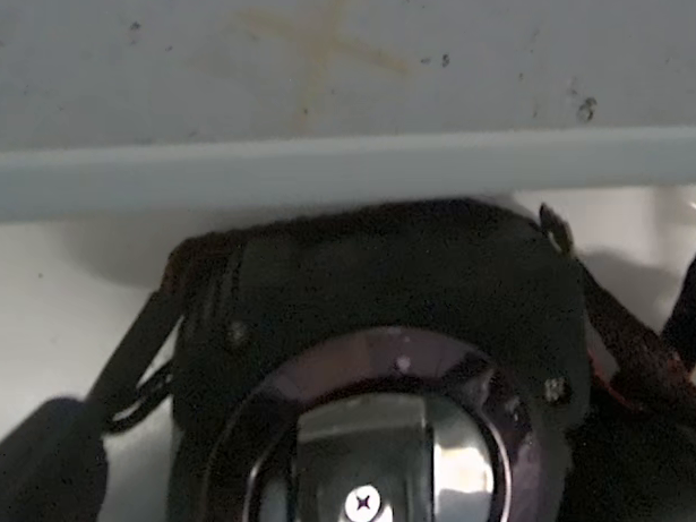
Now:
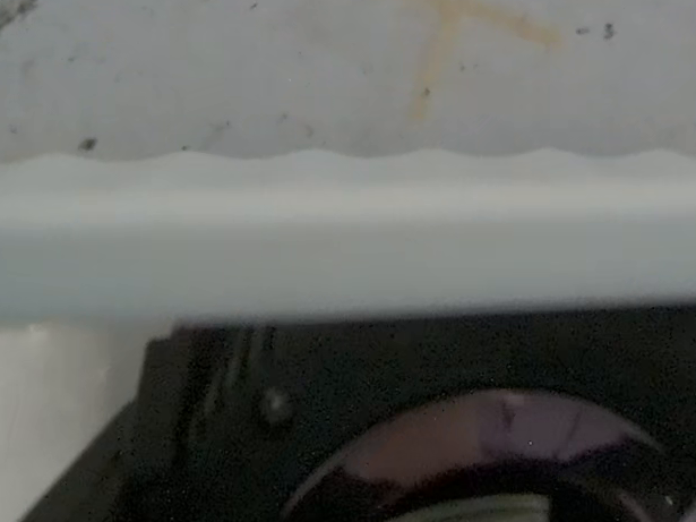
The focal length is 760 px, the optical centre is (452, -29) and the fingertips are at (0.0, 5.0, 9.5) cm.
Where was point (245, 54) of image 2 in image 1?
[162, 85]
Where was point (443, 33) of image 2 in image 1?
[317, 65]
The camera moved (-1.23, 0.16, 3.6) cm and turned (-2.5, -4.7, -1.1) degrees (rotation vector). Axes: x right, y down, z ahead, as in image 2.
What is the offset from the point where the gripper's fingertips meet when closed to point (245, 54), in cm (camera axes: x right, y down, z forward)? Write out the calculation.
In image 1: (162, 85)
Lens distortion: small, but non-square pixels can throw off triangulation
Depth ≈ 10.2 cm
Right of the camera = (x - centre x) * depth / focal length = (245 - 452) * 10.2 / 760 = -2.8 cm
Down from the camera = (y - centre y) * depth / focal length = (54 - (-29)) * 10.2 / 760 = 1.1 cm
From the fingertips = (right, down, depth) - fingertips = (-2.8, 1.1, 10.2) - (0.0, 5.0, 9.5) = (-2.8, -3.9, 0.7) cm
Between the fingers? no
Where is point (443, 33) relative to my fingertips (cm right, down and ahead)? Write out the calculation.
In image 1: (317, 65)
Lens distortion: small
Corrected for the turn = (317, 65) rotated by (2.5, 4.7, 1.1) degrees = (380, 29)
Parallax in x = 380 - 443 = -63 px
Pixels from centre = 380 - 452 = -72 px
Depth = (focal length * move right - pixels from centre * move ahead) / parallax = (760 * (-1.23) - (-72) * 3.6) / (-63) = (-934.8 - (-259.2)) / (-63) = -675.6 / (-63) = 10.7 cm
Right of the camera = (x - centre x) * depth / focal length = (443 - 452) * 10.7 / 760 = -0.1 cm
Down from the camera = (y - centre y) * depth / focal length = (33 - (-29)) * 10.7 / 760 = 0.9 cm
From the fingertips = (right, down, depth) - fingertips = (-0.1, 0.9, 10.7) - (0.0, 5.0, 9.5) = (-0.1, -4.1, 1.2) cm
Between the fingers? no
